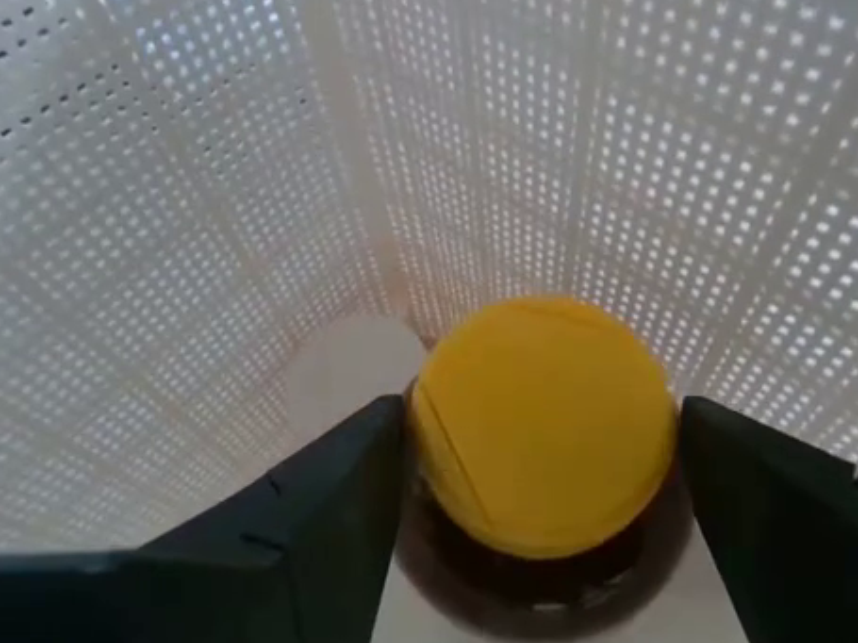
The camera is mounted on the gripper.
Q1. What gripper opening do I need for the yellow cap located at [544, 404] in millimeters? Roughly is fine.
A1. My estimate is 42 mm.

